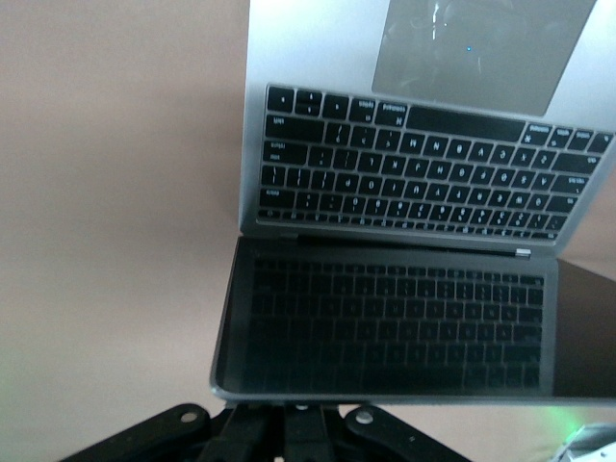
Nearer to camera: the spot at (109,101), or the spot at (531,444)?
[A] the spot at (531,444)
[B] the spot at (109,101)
B
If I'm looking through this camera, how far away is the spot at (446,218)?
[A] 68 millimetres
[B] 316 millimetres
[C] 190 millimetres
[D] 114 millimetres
B
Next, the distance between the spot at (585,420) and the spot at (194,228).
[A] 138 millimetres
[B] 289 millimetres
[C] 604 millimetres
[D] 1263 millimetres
C
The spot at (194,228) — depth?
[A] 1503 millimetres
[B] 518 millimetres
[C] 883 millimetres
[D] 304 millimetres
D
